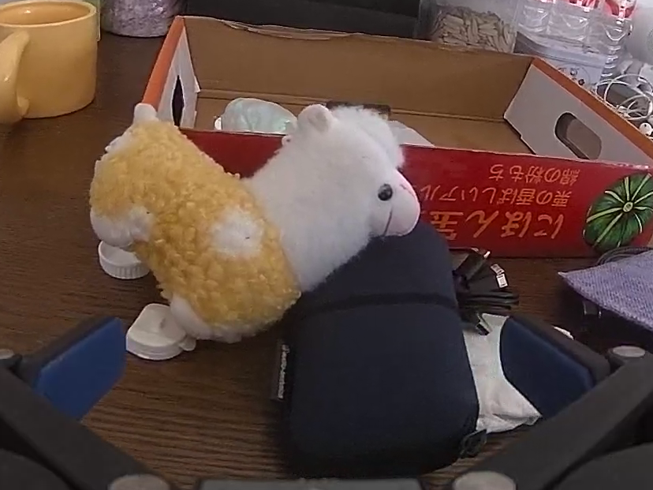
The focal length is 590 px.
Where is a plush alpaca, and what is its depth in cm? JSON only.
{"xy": [255, 221], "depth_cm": 22.8}
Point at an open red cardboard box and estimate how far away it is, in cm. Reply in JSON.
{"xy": [515, 198], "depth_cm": 31.7}
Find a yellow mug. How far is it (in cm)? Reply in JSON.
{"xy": [46, 67], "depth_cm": 41.1}
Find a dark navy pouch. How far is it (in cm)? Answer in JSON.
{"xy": [372, 356], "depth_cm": 20.9}
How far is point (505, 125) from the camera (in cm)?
54.3
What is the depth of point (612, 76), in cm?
75.6
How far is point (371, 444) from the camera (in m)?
0.18
